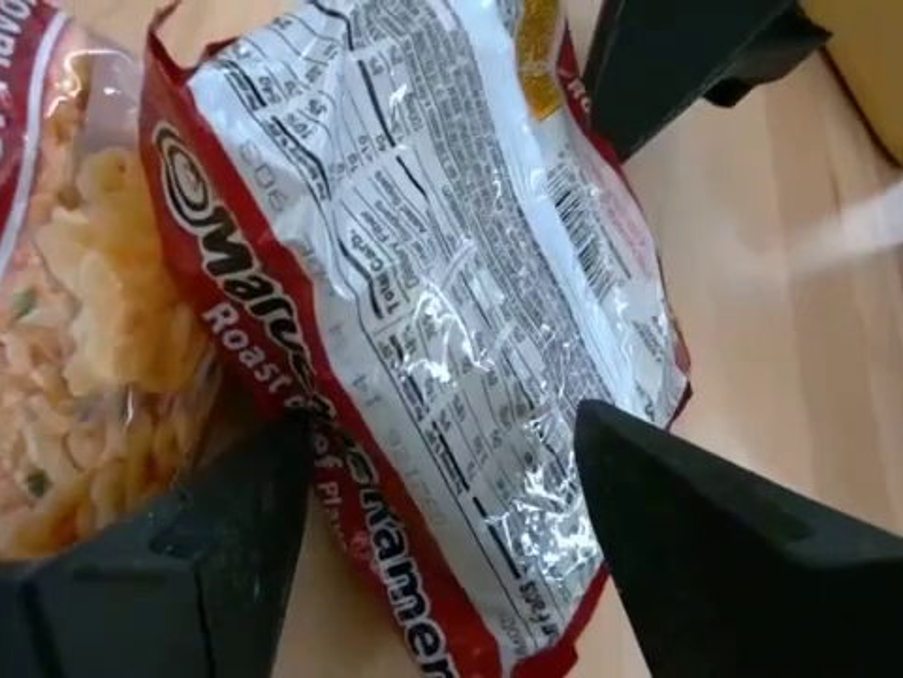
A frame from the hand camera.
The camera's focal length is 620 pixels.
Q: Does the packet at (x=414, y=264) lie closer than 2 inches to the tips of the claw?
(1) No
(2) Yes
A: (2)
